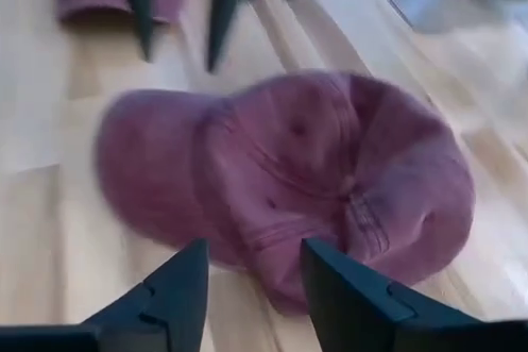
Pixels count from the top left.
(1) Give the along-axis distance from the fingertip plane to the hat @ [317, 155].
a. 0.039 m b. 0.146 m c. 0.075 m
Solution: b.
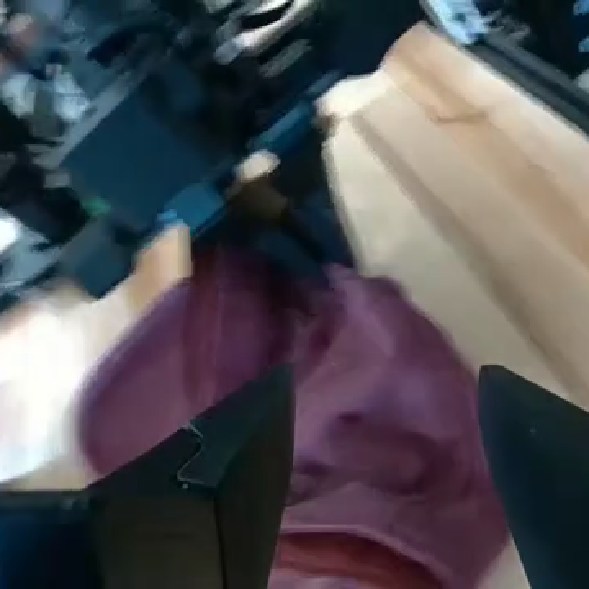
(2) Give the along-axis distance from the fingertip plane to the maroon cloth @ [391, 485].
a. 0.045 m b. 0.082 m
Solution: b.
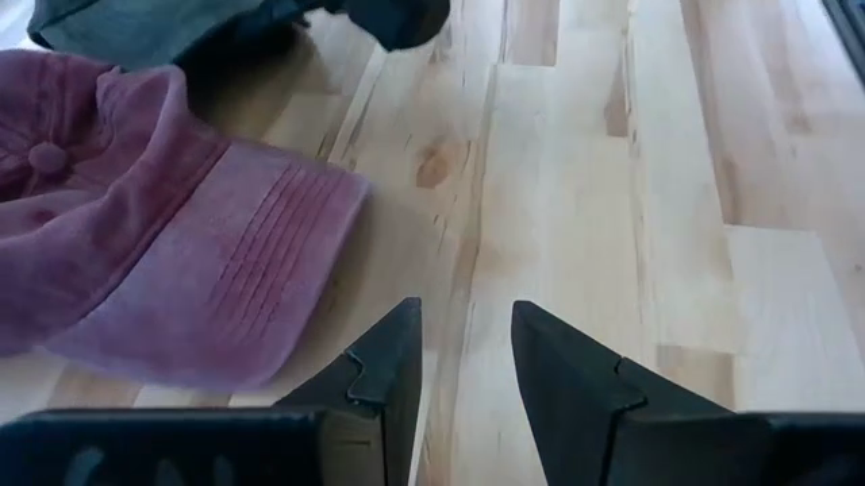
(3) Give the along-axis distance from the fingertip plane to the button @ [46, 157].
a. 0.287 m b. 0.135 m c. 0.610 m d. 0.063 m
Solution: b.
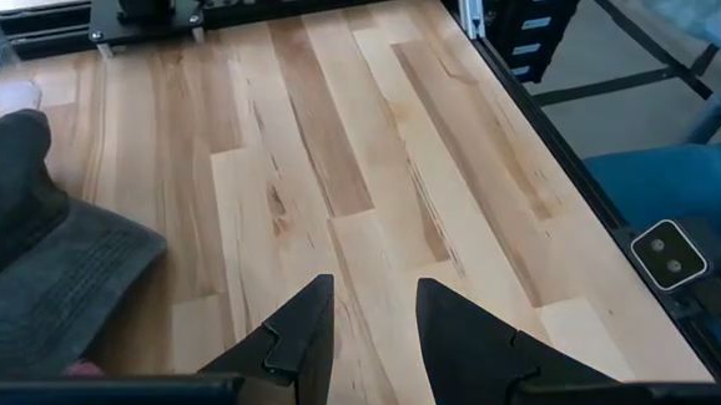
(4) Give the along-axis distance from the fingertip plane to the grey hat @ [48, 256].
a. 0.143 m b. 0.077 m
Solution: a.
